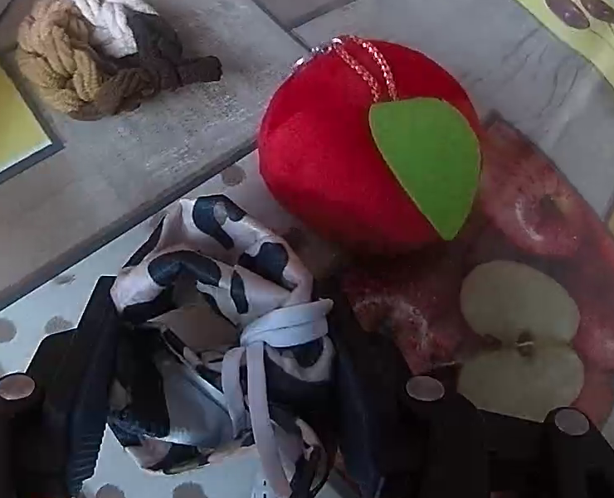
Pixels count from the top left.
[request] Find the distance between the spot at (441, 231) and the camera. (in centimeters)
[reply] 11 cm
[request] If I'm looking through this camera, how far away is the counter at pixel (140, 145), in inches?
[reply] 6 in
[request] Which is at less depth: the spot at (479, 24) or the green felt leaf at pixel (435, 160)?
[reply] The green felt leaf at pixel (435, 160)
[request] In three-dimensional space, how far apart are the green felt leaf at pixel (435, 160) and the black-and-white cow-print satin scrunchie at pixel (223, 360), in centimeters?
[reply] 6 cm
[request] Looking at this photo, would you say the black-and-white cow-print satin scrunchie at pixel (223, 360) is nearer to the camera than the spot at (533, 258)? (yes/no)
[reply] Yes
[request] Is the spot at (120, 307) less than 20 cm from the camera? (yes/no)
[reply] Yes
